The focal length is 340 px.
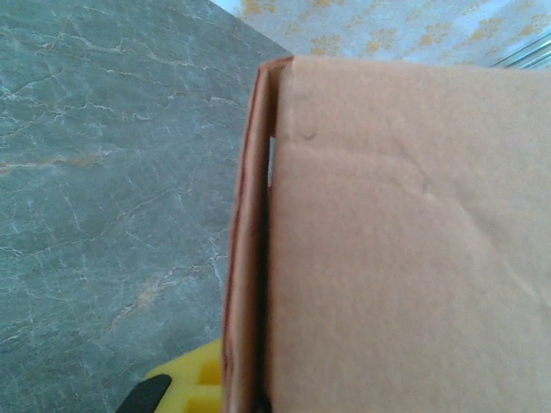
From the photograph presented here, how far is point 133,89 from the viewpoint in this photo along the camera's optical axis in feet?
0.905

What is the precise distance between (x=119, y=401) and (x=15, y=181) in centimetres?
13.9

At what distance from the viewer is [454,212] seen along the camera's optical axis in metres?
0.050

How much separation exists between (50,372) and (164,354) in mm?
64

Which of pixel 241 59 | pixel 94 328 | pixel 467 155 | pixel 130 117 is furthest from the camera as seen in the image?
pixel 241 59

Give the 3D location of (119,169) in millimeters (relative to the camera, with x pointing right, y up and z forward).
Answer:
(-109, 27, 242)

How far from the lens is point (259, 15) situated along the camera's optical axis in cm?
44.4

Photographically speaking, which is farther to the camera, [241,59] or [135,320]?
[241,59]

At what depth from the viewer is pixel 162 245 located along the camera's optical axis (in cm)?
24.4

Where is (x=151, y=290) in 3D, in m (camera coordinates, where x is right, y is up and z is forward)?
(-0.081, -0.056, 0.226)

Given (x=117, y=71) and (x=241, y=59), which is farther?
(x=241, y=59)

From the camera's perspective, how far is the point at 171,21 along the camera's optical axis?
342mm

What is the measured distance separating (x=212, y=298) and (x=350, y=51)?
46.4cm

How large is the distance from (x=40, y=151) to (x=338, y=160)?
0.221 metres

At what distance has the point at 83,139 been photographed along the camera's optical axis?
0.230m

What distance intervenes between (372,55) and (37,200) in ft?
1.772

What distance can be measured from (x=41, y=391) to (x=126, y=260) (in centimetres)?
8.1

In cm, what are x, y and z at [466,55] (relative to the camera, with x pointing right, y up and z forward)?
(35.7, 27.8, 61.5)

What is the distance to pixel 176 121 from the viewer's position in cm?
29.8

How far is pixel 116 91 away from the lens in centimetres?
26.4

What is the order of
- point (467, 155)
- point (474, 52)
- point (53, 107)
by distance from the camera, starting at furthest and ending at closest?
point (474, 52), point (53, 107), point (467, 155)

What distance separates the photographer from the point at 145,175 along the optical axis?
256 millimetres

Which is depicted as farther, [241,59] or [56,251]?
[241,59]
